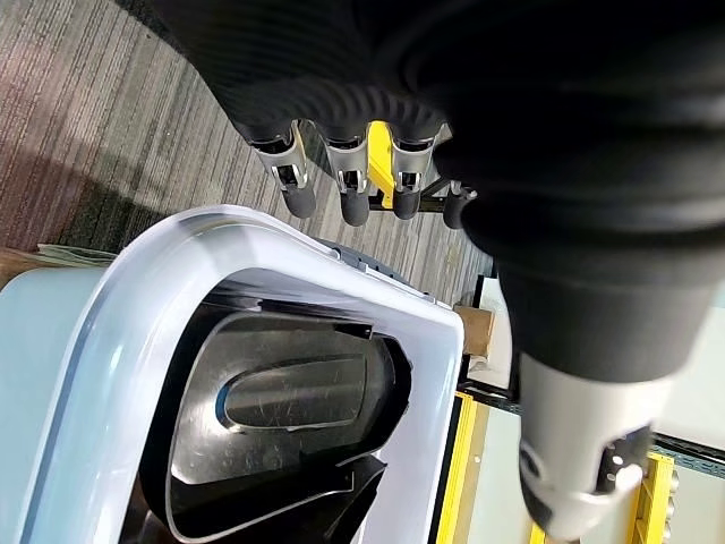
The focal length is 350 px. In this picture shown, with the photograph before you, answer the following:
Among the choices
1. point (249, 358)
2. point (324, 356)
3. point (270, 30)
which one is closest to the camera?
point (270, 30)

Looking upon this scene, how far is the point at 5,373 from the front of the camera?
18.4cm

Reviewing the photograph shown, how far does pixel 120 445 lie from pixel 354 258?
6.15 inches

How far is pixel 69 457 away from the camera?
110 millimetres

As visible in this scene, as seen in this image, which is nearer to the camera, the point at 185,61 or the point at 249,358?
the point at 249,358

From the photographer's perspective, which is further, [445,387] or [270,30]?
[445,387]

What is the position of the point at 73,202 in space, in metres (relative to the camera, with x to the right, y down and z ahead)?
(-0.381, -0.115, 0.454)

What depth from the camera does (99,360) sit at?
11.4cm

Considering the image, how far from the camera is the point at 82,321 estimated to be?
0.115 metres

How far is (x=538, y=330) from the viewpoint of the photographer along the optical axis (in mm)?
61

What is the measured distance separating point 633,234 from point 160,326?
0.429 ft

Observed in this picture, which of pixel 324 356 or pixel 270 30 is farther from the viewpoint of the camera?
pixel 324 356

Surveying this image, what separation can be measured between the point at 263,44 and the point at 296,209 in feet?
0.324

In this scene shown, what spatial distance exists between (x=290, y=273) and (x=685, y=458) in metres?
1.559

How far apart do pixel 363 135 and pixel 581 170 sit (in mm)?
104

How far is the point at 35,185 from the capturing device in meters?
0.424

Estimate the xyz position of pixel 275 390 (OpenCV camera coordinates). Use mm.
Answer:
(-74, 77, 277)

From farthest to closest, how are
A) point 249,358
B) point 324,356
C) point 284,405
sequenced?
1. point 324,356
2. point 284,405
3. point 249,358

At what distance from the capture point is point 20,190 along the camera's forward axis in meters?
0.413

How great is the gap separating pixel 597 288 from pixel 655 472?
1.454 meters

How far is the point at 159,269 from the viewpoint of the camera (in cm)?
12.3

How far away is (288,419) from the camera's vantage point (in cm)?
29.3

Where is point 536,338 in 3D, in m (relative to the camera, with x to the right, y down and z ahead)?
(0.029, 0.008, 0.062)
